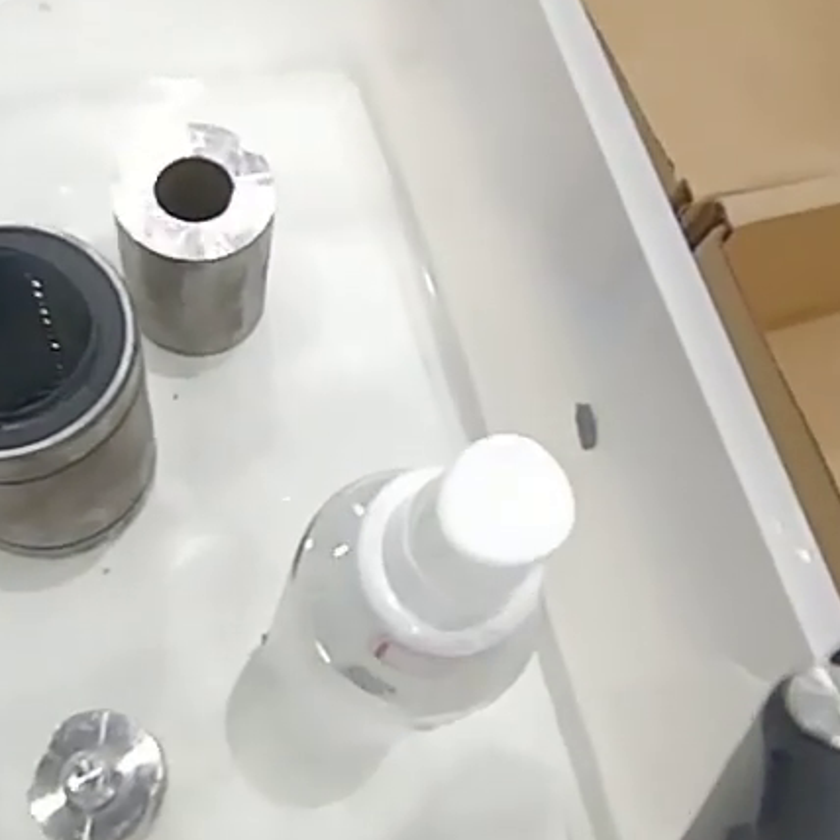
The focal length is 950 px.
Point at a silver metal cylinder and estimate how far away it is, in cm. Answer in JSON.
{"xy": [197, 199], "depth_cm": 22.5}
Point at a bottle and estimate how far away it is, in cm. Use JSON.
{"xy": [475, 530], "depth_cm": 10.3}
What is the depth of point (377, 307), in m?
0.27
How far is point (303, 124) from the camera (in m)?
0.29
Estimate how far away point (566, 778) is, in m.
0.23
